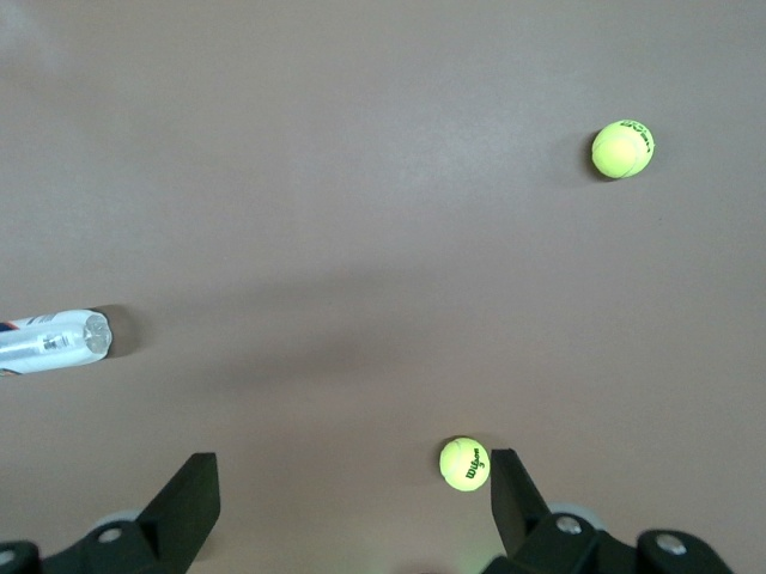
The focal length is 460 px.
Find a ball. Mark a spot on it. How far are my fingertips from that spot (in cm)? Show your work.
Where the fingertips would meet: at (355, 457), depth ≈ 16.4 cm
Ball: at (624, 146), depth ≈ 54.1 cm
Forward = object depth - fingertip depth = 54.1 - 16.4 = 37.7 cm
Right of the fingertips ≈ 29.1 cm
Down from the fingertips ≈ -22.7 cm
Straight-line distance = √(forward² + right² + down²) = √(37.7² + 29.1² + (-22.7)²) = 52.8 cm
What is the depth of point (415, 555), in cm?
70.3
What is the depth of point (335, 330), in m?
0.641
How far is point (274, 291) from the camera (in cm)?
63.3
